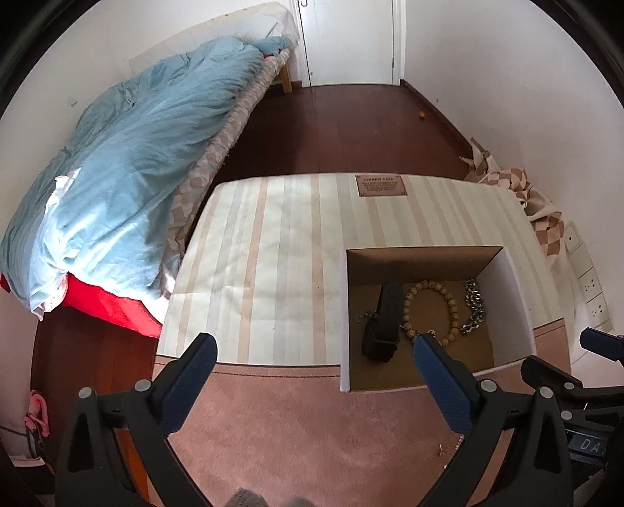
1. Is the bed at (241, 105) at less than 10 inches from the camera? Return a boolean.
False
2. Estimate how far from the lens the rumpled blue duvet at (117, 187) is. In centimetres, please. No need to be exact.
Approximately 25 centimetres.
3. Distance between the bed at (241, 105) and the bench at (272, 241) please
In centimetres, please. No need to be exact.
My estimate is 62 centimetres.
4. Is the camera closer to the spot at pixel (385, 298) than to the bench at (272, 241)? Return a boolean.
True
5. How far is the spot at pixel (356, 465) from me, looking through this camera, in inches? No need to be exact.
Its depth is about 7 inches.
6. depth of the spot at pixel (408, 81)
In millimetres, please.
Approximately 1592 millimetres.
